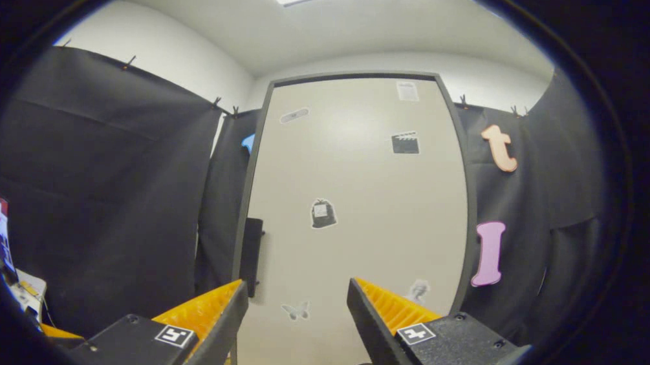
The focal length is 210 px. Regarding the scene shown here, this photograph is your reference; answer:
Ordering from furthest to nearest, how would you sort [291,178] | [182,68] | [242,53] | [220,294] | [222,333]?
1. [242,53]
2. [182,68]
3. [291,178]
4. [220,294]
5. [222,333]

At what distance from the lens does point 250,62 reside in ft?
6.58

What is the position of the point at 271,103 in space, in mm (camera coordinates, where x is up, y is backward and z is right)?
(212, -440, -116)

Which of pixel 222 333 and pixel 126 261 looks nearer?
pixel 222 333

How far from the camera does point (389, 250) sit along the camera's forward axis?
10.83 inches

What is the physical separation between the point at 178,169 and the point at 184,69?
4.688 ft

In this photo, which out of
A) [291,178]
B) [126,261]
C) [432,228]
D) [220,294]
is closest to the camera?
[220,294]

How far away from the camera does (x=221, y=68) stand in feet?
5.89

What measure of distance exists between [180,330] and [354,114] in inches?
15.93

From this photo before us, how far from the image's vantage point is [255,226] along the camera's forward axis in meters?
0.30

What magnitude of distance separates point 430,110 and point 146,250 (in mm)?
1139

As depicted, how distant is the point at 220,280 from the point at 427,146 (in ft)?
3.59

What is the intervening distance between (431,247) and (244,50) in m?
2.60

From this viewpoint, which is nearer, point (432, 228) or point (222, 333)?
point (222, 333)

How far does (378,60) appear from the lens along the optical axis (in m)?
1.56

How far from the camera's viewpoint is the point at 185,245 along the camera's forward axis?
828 millimetres

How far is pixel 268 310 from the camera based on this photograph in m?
0.28

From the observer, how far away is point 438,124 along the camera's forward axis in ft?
1.04

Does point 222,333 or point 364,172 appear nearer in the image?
point 222,333

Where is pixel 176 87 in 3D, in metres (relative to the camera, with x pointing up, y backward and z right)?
(0.772, -0.986, -0.939)

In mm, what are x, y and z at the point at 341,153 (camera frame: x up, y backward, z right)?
(56, -347, 28)

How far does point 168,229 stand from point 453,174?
3.563 ft

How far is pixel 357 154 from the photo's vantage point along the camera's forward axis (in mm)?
339
